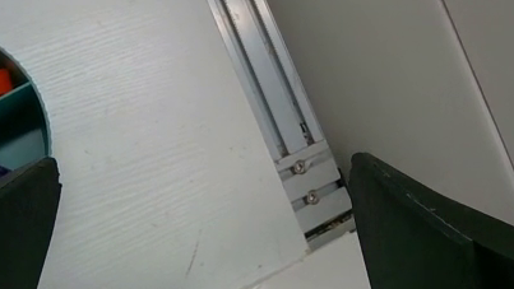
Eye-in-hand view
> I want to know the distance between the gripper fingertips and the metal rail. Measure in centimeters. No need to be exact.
32 cm.
